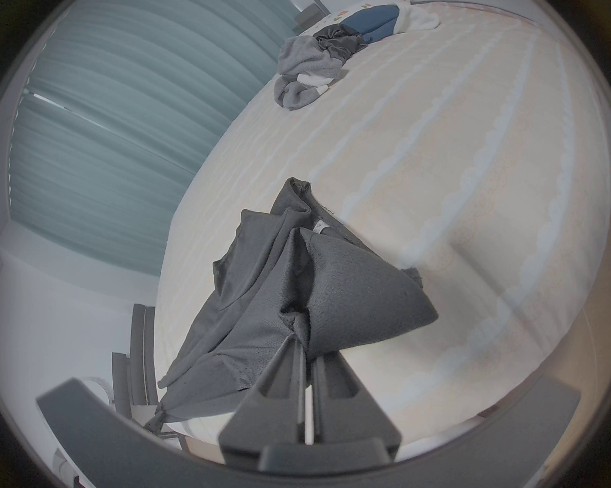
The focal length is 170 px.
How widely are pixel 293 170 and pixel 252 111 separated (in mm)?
684

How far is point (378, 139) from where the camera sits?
0.554ft

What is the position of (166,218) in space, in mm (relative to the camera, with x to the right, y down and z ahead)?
(-1512, -278, 1504)

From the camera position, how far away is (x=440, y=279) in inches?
3.86

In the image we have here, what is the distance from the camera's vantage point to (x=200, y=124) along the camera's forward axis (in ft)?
3.548

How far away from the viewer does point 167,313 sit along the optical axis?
494mm

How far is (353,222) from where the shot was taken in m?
0.158

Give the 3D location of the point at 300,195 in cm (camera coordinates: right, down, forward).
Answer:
(-0.6, -6.0, 20.5)

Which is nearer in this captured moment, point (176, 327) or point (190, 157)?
point (176, 327)

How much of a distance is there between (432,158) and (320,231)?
13.0 cm

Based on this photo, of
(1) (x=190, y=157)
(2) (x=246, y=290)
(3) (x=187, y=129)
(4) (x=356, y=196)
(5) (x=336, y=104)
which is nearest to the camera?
(4) (x=356, y=196)

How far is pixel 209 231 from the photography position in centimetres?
39.9

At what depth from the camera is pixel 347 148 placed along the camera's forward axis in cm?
19.3

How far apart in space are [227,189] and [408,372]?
1.602 feet

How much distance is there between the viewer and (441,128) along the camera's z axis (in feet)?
0.403

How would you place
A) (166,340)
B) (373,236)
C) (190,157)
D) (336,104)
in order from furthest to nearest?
1. (190,157)
2. (166,340)
3. (336,104)
4. (373,236)

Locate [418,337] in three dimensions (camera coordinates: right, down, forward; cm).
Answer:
(7.9, 6.4, 9.5)

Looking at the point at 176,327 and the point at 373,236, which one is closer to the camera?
the point at 373,236

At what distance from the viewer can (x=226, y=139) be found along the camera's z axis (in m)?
0.770

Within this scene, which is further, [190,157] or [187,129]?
[190,157]

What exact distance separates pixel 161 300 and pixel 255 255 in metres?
0.803

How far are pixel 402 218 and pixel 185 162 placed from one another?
175.3 cm

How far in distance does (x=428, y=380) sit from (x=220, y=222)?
425mm
